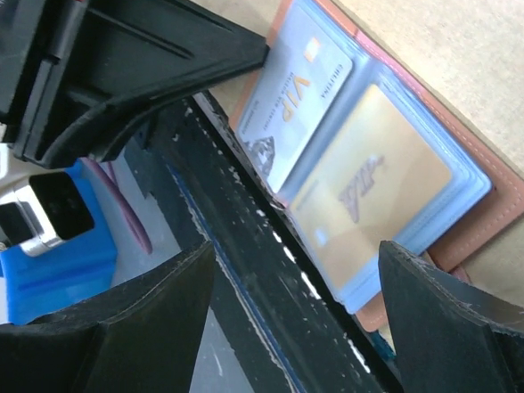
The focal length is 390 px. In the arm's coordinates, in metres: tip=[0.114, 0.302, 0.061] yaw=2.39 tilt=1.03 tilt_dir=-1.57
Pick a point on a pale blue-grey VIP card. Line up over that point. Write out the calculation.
Pale blue-grey VIP card: pixel (309, 65)
Where the gripper would land: (363, 233)
Offset right in the image: about -0.034 m
Offset up in the image: about 0.078 m
Image right, in the arm's axes = (cos(yaw), sin(yaw)) = (cos(2.39), sin(2.39)) = (-0.731, 0.683)
Image up, in the arm's axes = (-sin(yaw), cos(yaw)) = (-0.683, -0.731)
Move = offset right * image right + offset up * image up = -0.034 * (-0.731, 0.683) + 0.078 * (-0.683, -0.731) = (-0.028, -0.080) m
Target = tip + move = (0.114, 0.302) + (-0.028, -0.080) = (0.086, 0.222) m
Distance to move = sqrt((-0.028)^2 + (-0.080)^2) = 0.085 m
Lined up before moving (within 0.02 m)? 0.085 >= 0.02, so no
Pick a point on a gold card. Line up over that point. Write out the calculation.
Gold card: pixel (380, 175)
Where the gripper would land: (363, 233)
Offset right in the image: about 0.007 m
Offset up in the image: about 0.027 m
Image right, in the arm's axes = (cos(yaw), sin(yaw)) = (cos(2.39), sin(2.39)) = (-0.731, 0.683)
Image up, in the arm's axes = (-sin(yaw), cos(yaw)) = (-0.683, -0.731)
Move = offset right * image right + offset up * image up = 0.007 * (-0.731, 0.683) + 0.027 * (-0.683, -0.731) = (-0.024, -0.015) m
Target = tip + move = (0.114, 0.302) + (-0.024, -0.015) = (0.090, 0.287) m
Distance to move = sqrt((-0.024)^2 + (-0.015)^2) = 0.028 m
Lined up before moving (within 0.02 m)? 0.028 >= 0.02, so no
